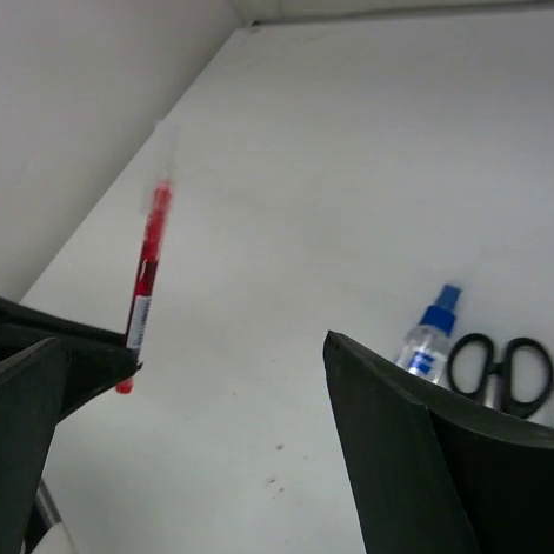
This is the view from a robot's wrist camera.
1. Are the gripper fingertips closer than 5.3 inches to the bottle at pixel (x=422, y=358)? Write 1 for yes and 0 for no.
0
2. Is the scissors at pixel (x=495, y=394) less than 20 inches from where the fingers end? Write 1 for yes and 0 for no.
1
